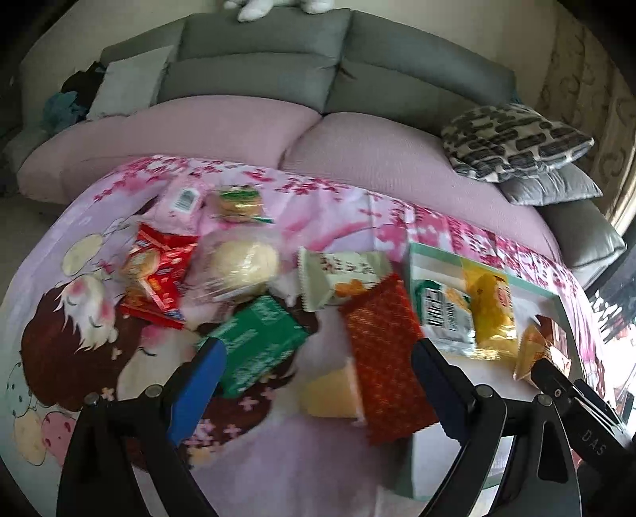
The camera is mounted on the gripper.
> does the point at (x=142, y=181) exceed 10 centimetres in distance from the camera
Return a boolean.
true
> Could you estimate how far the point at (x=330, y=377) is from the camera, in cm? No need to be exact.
Roughly 15 centimetres from the viewpoint.
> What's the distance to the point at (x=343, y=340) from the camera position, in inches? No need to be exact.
It's 7 inches away.
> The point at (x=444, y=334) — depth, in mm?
I'd say 165 millimetres.
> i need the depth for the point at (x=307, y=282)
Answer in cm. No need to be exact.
21 centimetres from the camera.
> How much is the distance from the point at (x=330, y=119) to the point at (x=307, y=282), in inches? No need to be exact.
roughly 26 inches
